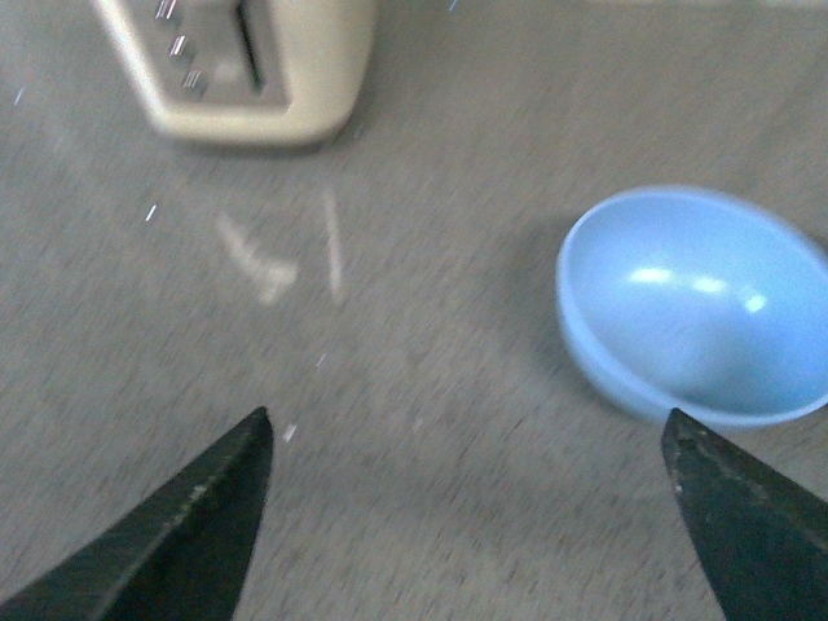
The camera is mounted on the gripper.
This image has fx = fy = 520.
how far r the fingers from the blue bowl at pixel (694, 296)
Answer: approximately 23.3 cm
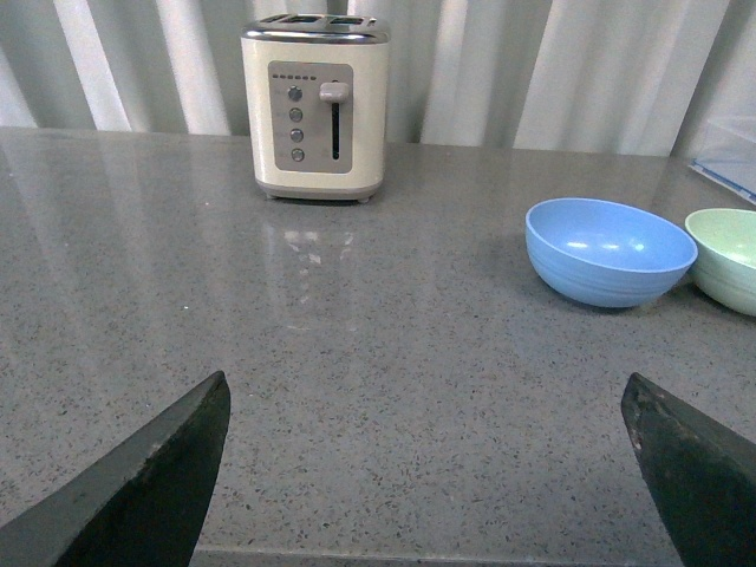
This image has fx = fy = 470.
how far r the fingers from the blue bowl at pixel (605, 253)
Answer: approximately 39.7 cm
